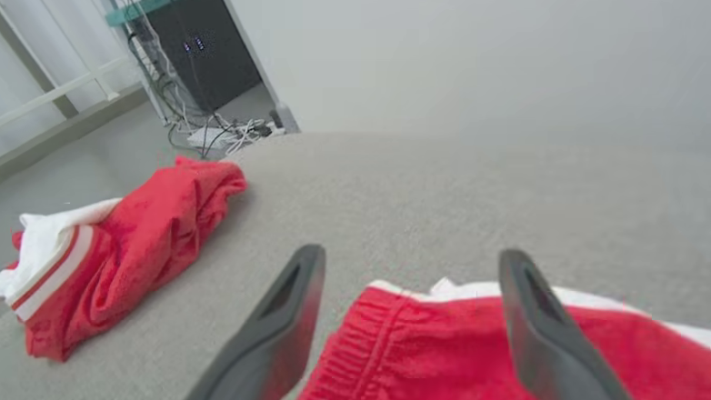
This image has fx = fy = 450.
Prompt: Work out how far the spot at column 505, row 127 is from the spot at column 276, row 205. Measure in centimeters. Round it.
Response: 43

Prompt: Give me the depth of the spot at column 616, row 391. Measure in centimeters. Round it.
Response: 6

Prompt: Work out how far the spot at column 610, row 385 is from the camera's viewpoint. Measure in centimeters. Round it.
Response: 6

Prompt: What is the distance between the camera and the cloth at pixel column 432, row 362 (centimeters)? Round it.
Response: 15

